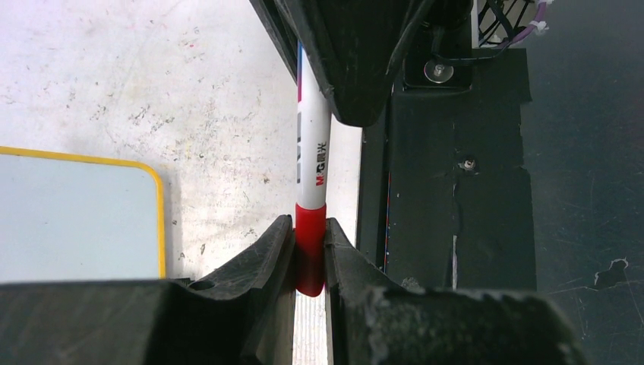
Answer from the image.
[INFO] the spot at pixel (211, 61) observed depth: 395 millimeters
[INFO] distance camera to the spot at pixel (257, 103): 372 millimeters
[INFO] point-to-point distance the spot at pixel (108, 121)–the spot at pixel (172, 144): 95 millimeters
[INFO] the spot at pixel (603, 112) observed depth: 316 millimeters
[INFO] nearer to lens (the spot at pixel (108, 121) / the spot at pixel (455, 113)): The spot at pixel (455, 113)
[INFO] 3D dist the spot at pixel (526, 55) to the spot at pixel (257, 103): 293 millimeters
